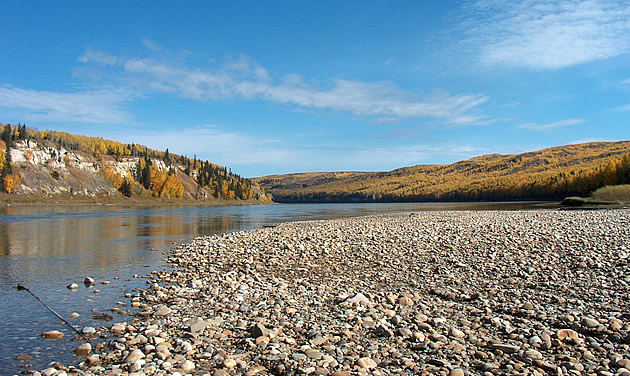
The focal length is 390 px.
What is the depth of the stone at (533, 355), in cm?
679.7
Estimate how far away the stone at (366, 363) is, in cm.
671.1
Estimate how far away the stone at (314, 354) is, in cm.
717.6
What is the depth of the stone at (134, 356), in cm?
712.9
